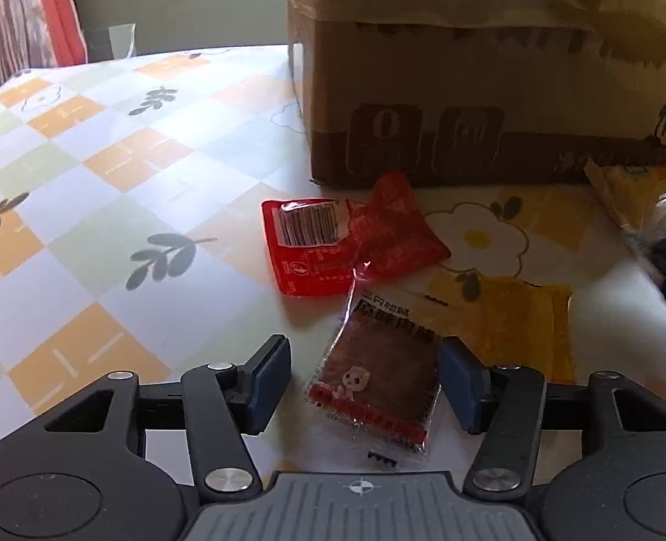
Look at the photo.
Where in the image do you see the red packets, and how far from the camera (in millimetres)? Don't guess: give missing if it isn't shown. -> (347, 241), 206 mm
table visible? (yes/no) -> Yes.
Find a cardboard box and give the pixel. Don't guess: give missing if it isn't shown. -> (518, 10)
Depth reading at the spot at pixel (570, 301)? Answer in millimetres. Tell me briefly. -> I'd say 194 mm.
Tell me how far it is between the counter at (68, 223) and the spot at pixel (456, 231). Answer in millimetres. Tell me briefly. Don't guess: give missing if it isn't shown. -> It comes to 208 mm.
